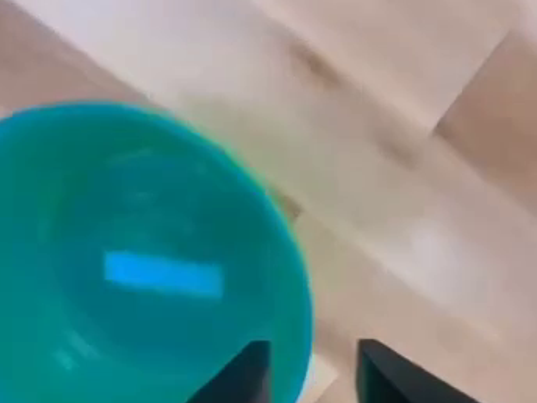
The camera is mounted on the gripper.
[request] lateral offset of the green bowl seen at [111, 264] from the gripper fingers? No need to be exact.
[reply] 7 cm to the left
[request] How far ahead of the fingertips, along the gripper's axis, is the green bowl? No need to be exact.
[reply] 7 cm
